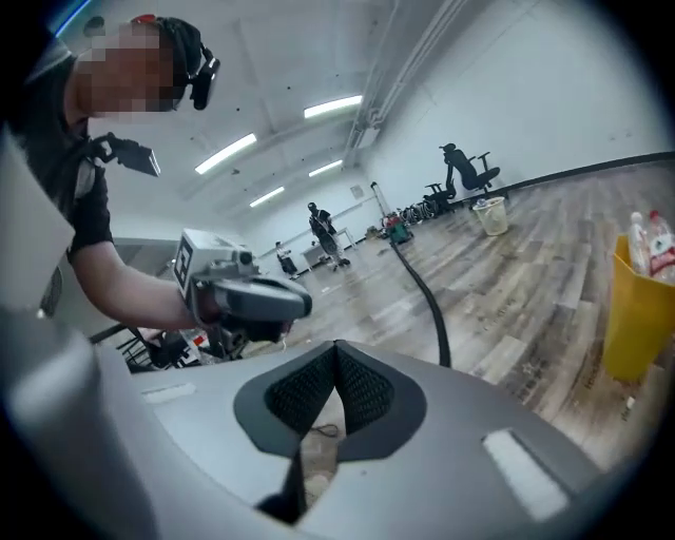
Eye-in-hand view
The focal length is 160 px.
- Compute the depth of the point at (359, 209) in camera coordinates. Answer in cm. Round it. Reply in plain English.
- The depth of the point at (359, 209) is 626cm.
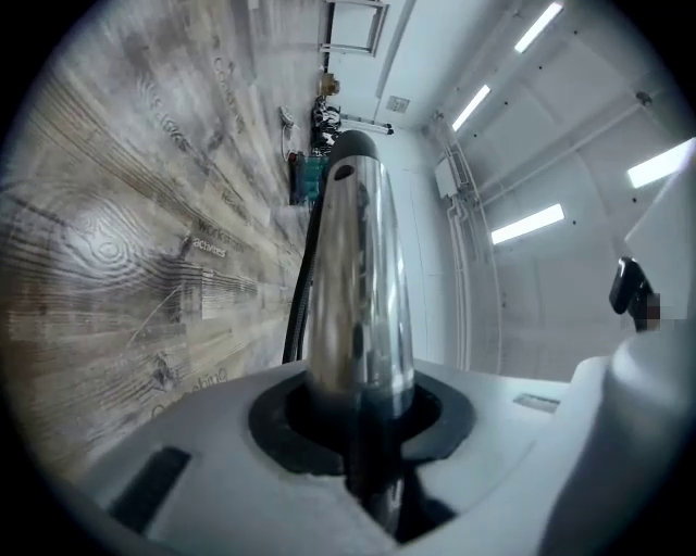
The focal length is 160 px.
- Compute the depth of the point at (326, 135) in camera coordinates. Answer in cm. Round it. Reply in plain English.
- The depth of the point at (326, 135) is 268cm.
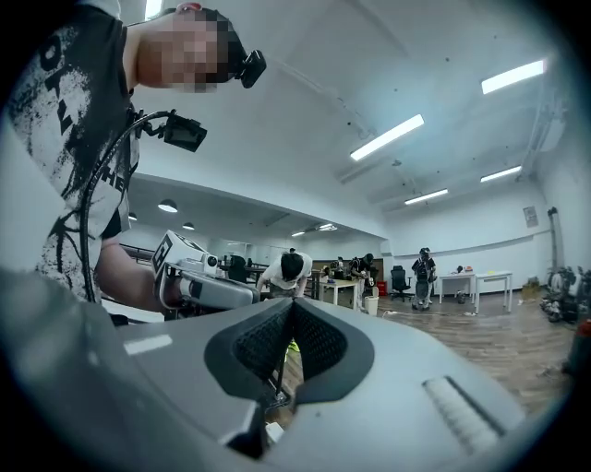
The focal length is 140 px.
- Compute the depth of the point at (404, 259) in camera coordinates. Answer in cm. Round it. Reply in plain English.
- The depth of the point at (404, 259) is 410cm.
